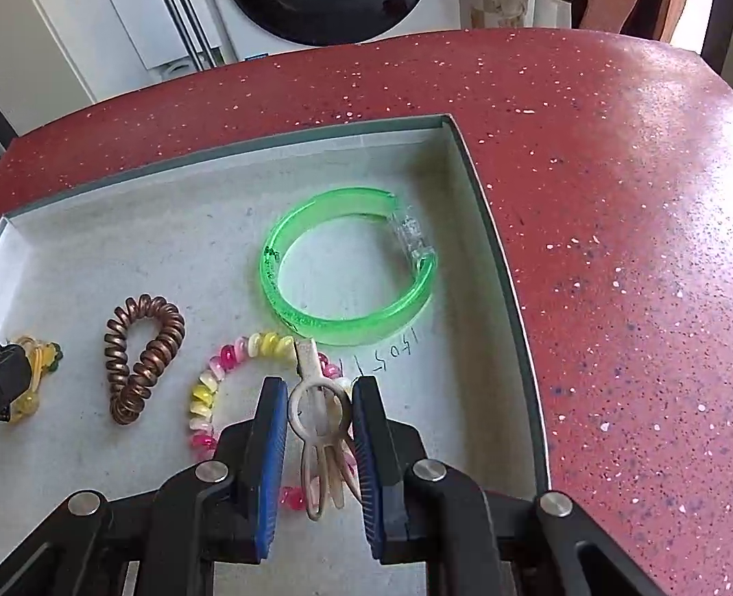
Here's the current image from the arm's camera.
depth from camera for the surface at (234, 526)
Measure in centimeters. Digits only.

6.4

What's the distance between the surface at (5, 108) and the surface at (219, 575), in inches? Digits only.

42.8

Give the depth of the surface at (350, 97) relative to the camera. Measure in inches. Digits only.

10.3

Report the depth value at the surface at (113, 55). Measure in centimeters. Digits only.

78.5

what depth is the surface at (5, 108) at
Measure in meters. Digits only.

0.640

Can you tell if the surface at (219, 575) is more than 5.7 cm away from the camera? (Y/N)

Y

